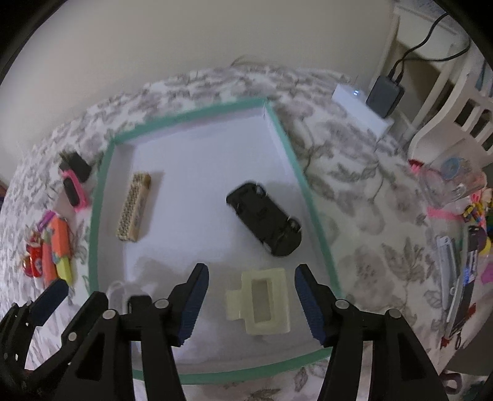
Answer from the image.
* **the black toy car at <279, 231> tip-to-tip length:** 0.073 m
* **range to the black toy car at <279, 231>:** 0.157 m
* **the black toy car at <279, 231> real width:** 0.033 m
